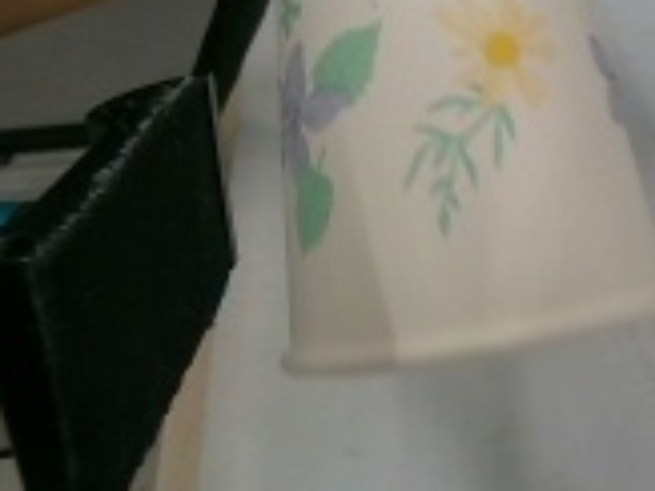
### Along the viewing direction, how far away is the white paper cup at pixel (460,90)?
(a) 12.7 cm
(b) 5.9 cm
a

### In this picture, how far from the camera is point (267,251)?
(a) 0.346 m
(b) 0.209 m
a

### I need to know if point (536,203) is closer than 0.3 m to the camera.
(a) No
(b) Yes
b

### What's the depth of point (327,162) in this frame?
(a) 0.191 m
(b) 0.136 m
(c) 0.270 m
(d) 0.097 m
b

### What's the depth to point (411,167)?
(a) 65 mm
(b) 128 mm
b

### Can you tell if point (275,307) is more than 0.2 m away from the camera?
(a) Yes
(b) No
a

